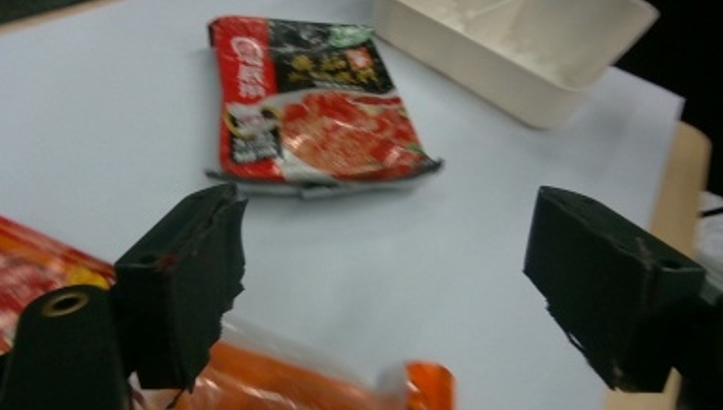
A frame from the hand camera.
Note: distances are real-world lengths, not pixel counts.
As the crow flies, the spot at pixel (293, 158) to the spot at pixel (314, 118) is 3.9 centimetres.
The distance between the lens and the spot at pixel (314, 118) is 27.2 centimetres.
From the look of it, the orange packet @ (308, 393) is 18.9 centimetres from the camera.
